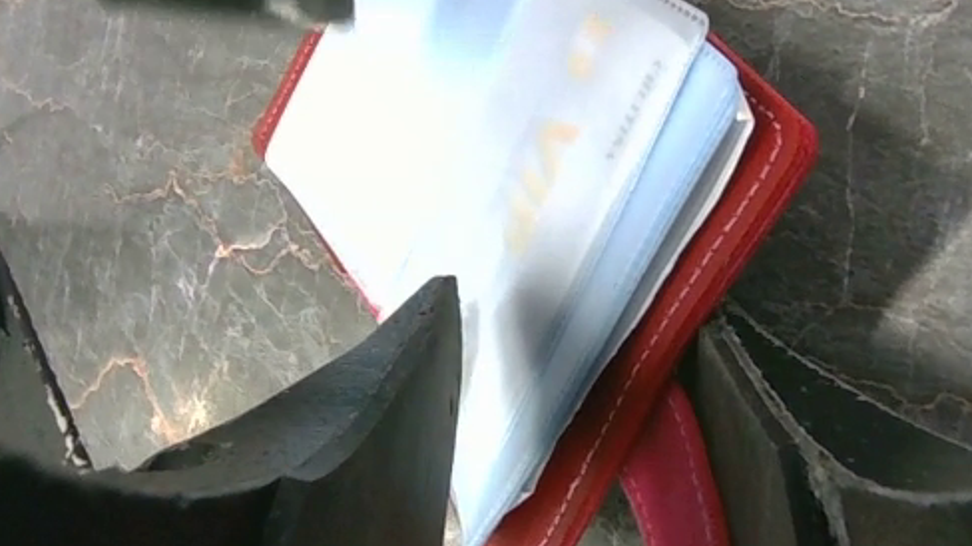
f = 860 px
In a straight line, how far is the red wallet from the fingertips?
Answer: Around 27 mm to the red wallet.
